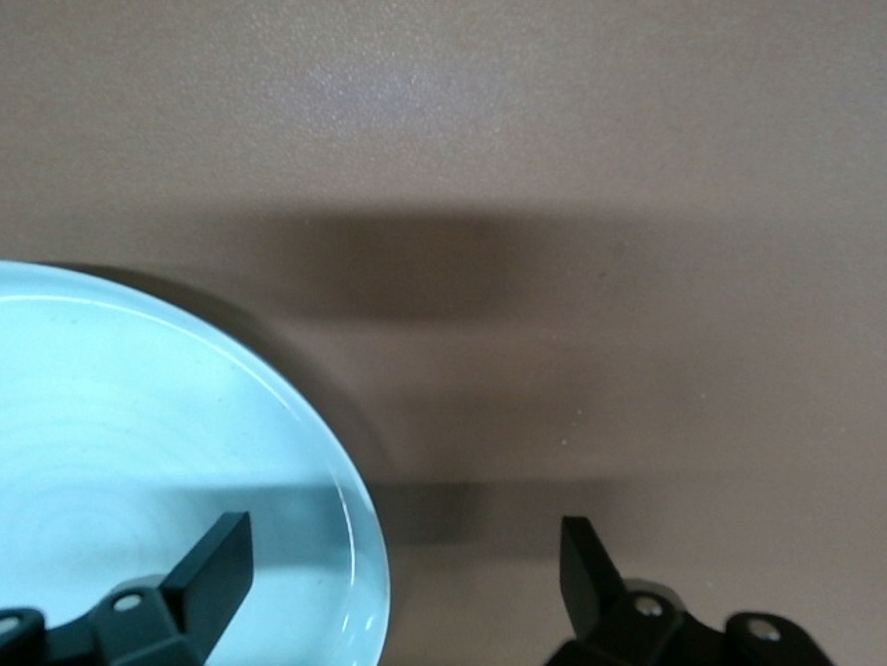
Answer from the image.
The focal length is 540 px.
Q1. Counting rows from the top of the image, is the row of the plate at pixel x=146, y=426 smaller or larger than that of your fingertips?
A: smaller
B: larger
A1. A

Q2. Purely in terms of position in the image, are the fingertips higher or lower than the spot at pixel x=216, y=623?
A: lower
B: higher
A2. B

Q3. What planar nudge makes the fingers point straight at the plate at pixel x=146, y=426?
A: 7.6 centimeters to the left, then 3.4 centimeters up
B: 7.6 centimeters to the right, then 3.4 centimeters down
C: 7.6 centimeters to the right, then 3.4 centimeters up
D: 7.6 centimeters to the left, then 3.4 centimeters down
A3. A

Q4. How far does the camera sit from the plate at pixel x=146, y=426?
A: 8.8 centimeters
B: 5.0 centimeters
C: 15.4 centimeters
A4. C

